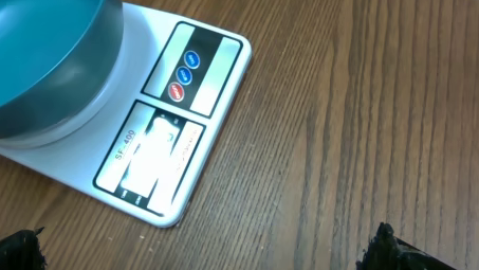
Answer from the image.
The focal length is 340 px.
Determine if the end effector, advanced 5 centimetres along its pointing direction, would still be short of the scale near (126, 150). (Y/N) Y
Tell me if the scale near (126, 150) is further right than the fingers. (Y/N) N
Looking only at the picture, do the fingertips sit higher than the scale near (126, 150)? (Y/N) N
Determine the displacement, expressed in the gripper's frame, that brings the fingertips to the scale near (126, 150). left 5.7 centimetres, down 4.5 centimetres, forward 13.5 centimetres
